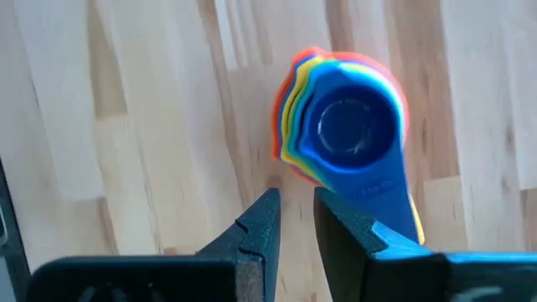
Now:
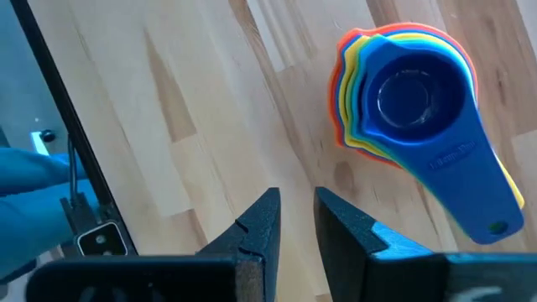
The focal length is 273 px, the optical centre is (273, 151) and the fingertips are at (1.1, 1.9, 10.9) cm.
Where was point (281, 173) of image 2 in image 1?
[211, 173]
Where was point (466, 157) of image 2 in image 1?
[386, 191]
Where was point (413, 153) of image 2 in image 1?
[342, 180]
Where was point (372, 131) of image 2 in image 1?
[308, 151]
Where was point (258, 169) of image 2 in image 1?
[187, 163]
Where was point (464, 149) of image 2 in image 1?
[386, 185]
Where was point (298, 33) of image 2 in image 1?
[257, 37]
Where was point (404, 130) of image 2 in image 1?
[337, 156]
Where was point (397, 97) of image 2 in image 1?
[337, 123]
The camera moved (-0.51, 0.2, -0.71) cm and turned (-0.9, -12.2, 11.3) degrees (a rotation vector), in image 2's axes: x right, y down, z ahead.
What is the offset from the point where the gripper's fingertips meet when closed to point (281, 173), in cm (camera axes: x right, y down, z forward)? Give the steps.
Same point in image 1: (211, 173)
Lens distortion: small
With the camera's turn undone = (211, 173) rotated by (0.9, 12.2, -11.3) degrees = (275, 174)
Parallax in x = 275 - 281 = -6 px, too small to triangulate
Estimated depth ≈ 25.4 cm
Right of the camera = (x - centre x) * depth / focal length = (281 - 273) * 25.4 / 273 = 0.7 cm
Down from the camera = (y - centre y) * depth / focal length = (173 - 151) * 25.4 / 273 = 2.0 cm
Offset = (right, down, depth) - fingertips = (0.7, 2.0, 25.4) - (1.1, 1.9, 10.9) = (-0.4, 0.1, 14.5) cm
Would the fingertips close on that exact spot? no
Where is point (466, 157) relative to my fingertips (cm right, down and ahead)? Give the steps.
Same point in image 1: (386, 191)
Lens distortion: small
With the camera's turn undone = (386, 191) rotated by (0.9, 12.2, -11.3) degrees = (468, 159)
Parallax in x = 468 - 466 = 2 px, too small to triangulate
Estimated depth ≈ 15.0 cm
Right of the camera = (x - centre x) * depth / focal length = (466 - 273) * 15.0 / 273 = 10.6 cm
Down from the camera = (y - centre y) * depth / focal length = (157 - 151) * 15.0 / 273 = 0.3 cm
Offset = (right, down, depth) - fingertips = (10.6, 0.3, 15.0) - (1.1, 1.9, 10.9) = (9.5, -1.6, 4.1) cm
Would the fingertips close on that exact spot? no
